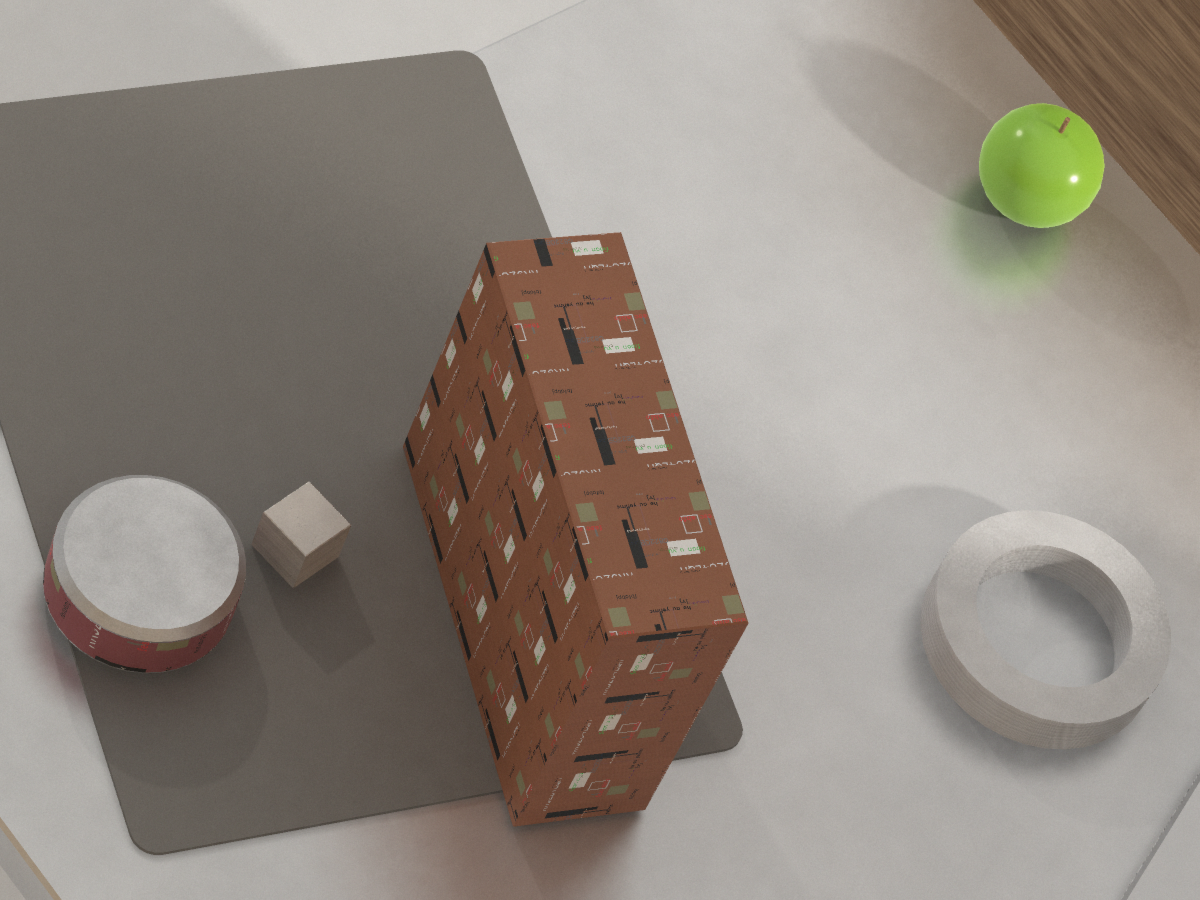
[request] camera to the cube @ column 301, row 534 distance pls
Answer in a sentence.
[reply] The cube @ column 301, row 534 is at a depth of 203 cm.
[request] Looking at this photo, what's the depth of the can @ column 144, row 574? Answer in a sentence.
[reply] In this image, the depth of the can @ column 144, row 574 is roughly 199 cm.
[request] Camera-to-box @ column 571, row 529 range? Answer in a sentence.
[reply] The camera is separated from the box @ column 571, row 529 by 191 cm.
